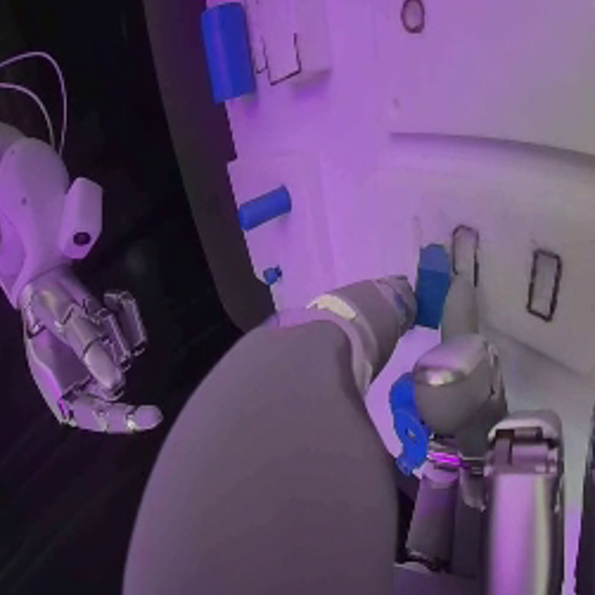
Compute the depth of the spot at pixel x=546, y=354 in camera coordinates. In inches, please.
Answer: 4.2in
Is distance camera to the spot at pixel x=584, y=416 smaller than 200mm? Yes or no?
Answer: Yes
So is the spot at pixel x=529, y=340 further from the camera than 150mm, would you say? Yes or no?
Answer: No
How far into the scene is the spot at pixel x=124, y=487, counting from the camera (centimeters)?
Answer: 86.6cm
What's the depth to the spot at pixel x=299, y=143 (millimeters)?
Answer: 230mm
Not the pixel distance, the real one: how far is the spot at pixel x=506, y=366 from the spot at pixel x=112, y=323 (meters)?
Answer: 0.314m
